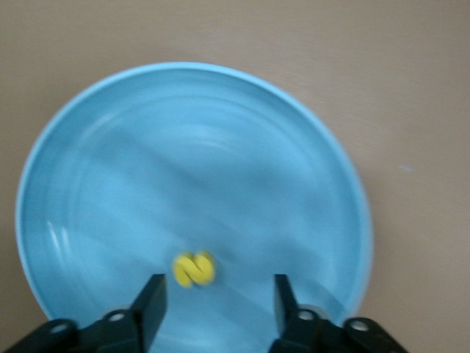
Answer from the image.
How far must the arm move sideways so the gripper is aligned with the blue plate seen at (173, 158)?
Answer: left 2.7 cm
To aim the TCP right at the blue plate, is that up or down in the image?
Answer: up
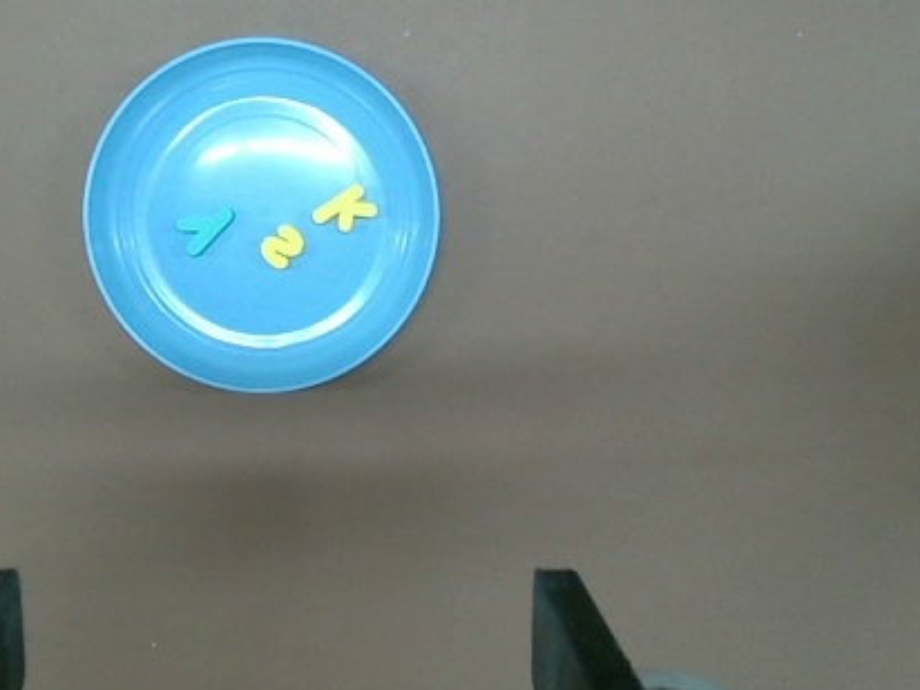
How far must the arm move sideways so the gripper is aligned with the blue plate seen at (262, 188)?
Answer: left 3.2 cm
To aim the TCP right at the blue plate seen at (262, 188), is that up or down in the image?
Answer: up
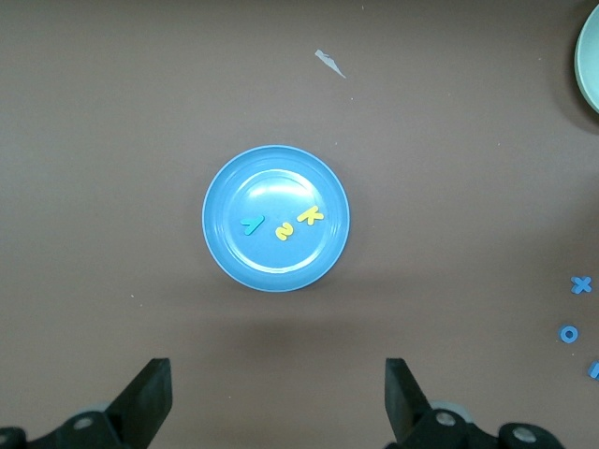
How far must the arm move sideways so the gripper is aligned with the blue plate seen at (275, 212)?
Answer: left 2.7 cm
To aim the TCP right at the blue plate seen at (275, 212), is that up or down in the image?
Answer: up
